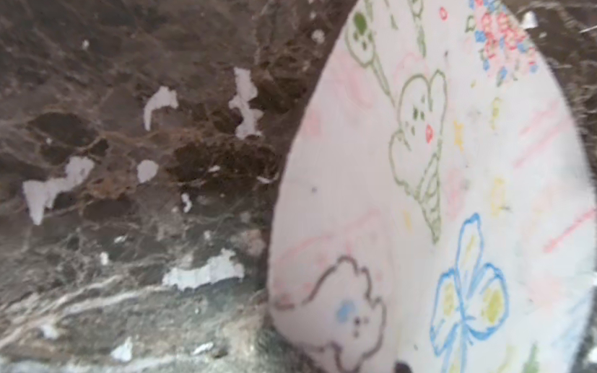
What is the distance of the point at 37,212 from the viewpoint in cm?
15.1

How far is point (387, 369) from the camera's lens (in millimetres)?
96

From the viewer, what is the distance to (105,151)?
150mm

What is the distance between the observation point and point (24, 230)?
152 millimetres

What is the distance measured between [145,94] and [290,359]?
93 millimetres

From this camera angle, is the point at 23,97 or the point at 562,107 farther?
the point at 562,107

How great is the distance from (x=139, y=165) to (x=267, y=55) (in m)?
0.048

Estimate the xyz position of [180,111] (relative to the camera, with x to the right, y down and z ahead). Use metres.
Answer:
(-0.034, -0.022, 0.151)

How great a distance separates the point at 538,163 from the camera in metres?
0.167

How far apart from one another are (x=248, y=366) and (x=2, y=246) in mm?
79

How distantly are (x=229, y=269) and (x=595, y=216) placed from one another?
0.464 feet

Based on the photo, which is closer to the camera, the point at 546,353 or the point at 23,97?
the point at 23,97

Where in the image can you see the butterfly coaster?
(447, 207)

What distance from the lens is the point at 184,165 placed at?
155 mm

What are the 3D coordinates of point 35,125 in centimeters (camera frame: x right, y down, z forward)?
(-7.1, -1.7, 14.6)

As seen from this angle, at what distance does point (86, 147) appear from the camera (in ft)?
0.490

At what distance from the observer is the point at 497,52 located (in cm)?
15.4
